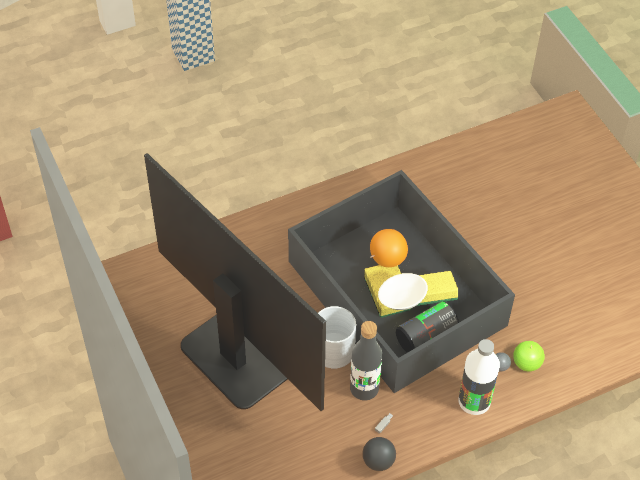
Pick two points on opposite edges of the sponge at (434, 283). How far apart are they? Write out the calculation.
True size ~ 6.6 cm
Edge pixels: (433, 273), (437, 302)
Apparent size = sqrt((437 - 433)**2 + (302 - 273)**2) = 29 px
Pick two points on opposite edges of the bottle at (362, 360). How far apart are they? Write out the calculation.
True size ~ 5.5 cm
Edge pixels: (352, 359), (380, 362)
Apparent size = sqrt((380 - 352)**2 + (362 - 359)**2) = 28 px
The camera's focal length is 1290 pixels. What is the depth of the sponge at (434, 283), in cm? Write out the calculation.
Distance = focal length * true size / apparent size = 1290 * 6.6 / 29 = 293.6 cm
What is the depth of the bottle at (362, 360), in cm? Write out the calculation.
Distance = focal length * true size / apparent size = 1290 * 5.5 / 28 = 253.4 cm
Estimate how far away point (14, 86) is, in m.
4.250
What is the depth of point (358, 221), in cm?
289.7
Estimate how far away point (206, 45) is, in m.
4.249
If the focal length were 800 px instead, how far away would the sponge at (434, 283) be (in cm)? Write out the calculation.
Distance = focal length * true size / apparent size = 800 * 6.6 / 29 = 182.1 cm
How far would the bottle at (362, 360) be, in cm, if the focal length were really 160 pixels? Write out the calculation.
Distance = focal length * true size / apparent size = 160 * 5.5 / 28 = 31.4 cm
